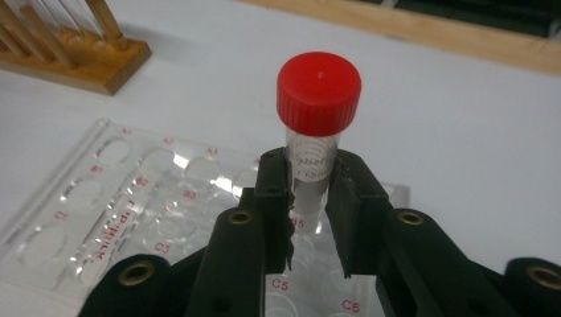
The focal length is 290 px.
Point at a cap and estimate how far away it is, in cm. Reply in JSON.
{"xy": [318, 83], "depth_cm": 6.0}
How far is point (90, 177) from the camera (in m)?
0.132
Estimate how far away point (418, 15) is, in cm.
36.0
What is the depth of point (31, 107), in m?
0.260
